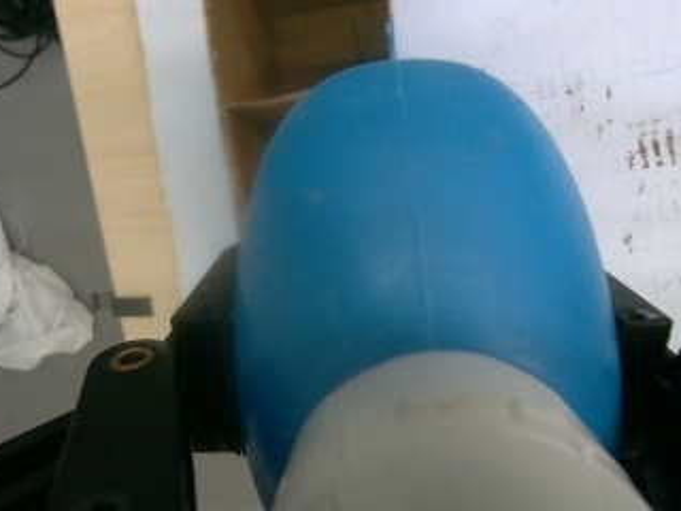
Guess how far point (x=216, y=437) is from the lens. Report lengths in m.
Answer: Around 0.081 meters.
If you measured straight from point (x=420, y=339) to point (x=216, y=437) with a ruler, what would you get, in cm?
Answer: Roughly 4.2 centimeters in a straight line.
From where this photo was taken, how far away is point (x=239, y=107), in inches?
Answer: Approximately 10.2 inches.
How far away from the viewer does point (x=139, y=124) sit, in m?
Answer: About 0.440 meters from the camera.
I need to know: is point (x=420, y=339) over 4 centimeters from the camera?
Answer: yes
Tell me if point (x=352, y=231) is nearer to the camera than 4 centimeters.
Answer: no
